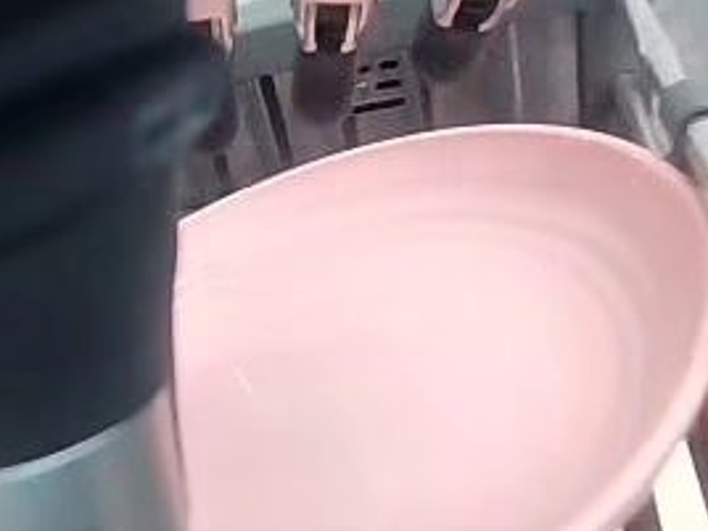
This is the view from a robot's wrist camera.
**The surface at x=93, y=125 is how far from the camera in cm?**
Approx. 4.5 cm.

**what depth is the surface at x=463, y=14 at
Use cm.**
Approx. 21.3 cm.

**Is the surface at x=249, y=194 set back farther from the camera than the surface at x=157, y=188?**
Yes.

**Given 3 cm, is the surface at x=133, y=291 nearer the camera than that?**
No.

